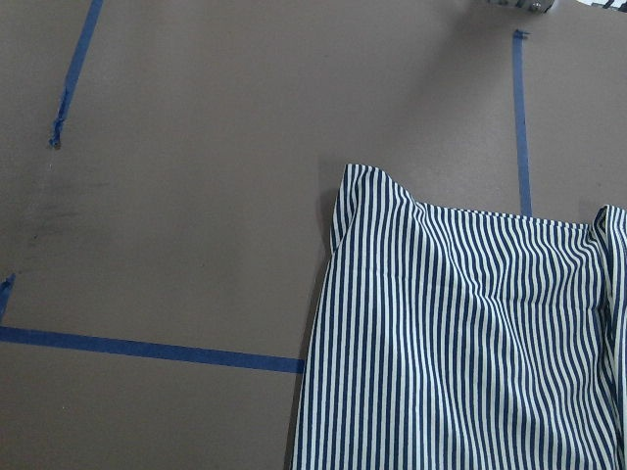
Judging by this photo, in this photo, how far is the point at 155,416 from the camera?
311 mm

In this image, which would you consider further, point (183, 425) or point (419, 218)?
point (419, 218)

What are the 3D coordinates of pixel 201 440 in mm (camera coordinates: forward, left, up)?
(310, 77, -138)

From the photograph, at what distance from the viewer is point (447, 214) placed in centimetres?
38.7

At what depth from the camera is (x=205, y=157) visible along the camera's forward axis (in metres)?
0.375

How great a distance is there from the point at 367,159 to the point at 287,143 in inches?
2.78

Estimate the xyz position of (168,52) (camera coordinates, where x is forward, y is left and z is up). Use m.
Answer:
(0.402, 0.129, 0.164)

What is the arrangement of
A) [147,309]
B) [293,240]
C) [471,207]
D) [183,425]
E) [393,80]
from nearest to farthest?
[183,425] < [147,309] < [293,240] < [471,207] < [393,80]

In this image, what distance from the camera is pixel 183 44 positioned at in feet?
1.333

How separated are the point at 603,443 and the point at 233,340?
28.5 cm

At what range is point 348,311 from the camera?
34.5cm

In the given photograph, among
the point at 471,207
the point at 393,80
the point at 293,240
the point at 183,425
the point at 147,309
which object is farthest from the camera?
the point at 393,80

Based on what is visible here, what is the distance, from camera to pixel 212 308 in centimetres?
33.8

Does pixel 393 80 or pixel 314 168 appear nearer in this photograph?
pixel 314 168

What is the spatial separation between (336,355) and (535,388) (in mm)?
154

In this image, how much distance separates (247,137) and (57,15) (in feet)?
0.671

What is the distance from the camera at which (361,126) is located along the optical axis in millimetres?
403

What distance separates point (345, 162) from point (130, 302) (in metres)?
0.204

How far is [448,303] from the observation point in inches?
14.07

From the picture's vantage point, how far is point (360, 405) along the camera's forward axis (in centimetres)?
32.6

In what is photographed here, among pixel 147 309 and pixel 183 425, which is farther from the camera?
pixel 147 309

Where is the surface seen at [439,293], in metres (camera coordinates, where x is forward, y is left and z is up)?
(0.359, -0.099, -0.044)

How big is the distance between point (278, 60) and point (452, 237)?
0.221 metres
